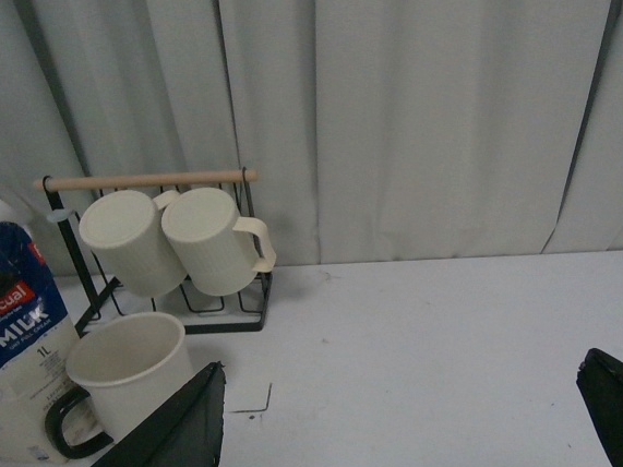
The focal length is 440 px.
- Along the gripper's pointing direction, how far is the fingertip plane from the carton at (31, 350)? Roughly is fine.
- 0.18 m.
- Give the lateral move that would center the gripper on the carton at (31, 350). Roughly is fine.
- Left by 0.25 m.
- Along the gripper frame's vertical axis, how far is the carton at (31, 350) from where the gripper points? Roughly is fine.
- Down by 0.15 m.
